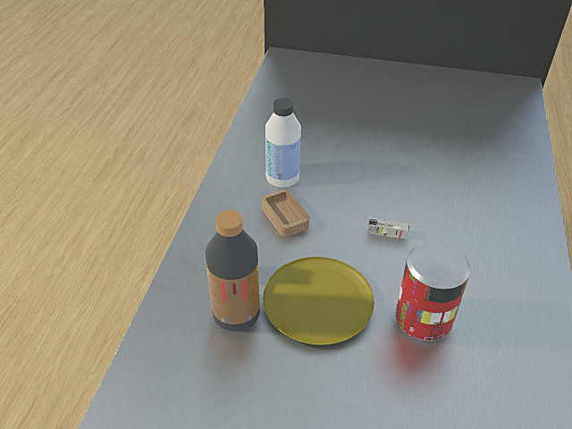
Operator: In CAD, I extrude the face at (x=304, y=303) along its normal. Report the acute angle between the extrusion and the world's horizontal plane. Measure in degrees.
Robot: 90
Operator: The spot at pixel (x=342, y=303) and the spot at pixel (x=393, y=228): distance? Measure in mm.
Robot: 151
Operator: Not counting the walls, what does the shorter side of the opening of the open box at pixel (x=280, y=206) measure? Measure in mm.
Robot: 36
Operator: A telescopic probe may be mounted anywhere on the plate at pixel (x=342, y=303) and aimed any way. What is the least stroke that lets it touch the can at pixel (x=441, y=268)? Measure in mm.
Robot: 29
